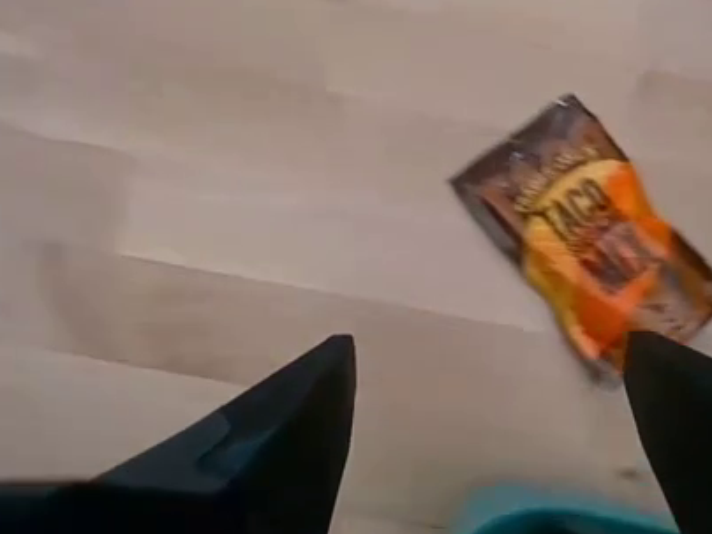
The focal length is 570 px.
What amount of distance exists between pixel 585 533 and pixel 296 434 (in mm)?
230

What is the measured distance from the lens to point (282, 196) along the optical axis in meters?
0.284

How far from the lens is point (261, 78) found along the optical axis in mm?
292

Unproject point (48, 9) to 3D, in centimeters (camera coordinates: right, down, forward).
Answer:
(-14.9, -12.7, 30.3)

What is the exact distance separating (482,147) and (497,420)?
134 mm

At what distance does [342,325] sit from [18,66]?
0.661ft

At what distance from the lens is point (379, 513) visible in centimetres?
26.2

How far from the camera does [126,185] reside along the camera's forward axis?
0.950 feet

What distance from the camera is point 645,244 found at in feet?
0.860

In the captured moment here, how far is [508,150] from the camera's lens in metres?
0.278

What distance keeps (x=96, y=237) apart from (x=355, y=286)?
124mm

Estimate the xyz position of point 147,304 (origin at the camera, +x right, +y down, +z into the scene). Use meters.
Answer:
(-0.096, 0.017, 0.282)

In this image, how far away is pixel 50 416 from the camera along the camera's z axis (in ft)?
0.914

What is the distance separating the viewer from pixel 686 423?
0.076 metres

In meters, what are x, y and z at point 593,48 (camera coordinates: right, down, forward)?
(0.123, -0.114, 0.282)

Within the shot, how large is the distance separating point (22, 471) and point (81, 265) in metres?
0.095

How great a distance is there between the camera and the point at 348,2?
294mm

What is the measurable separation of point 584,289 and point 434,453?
0.105 metres
